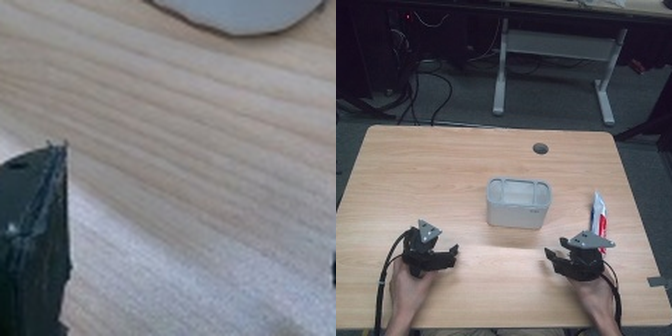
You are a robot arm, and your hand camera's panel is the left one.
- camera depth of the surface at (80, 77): 0.156 meters
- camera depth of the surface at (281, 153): 0.143 meters
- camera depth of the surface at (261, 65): 0.158 meters
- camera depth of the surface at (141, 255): 0.128 meters
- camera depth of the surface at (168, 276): 0.126 meters
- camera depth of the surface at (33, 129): 0.147 meters
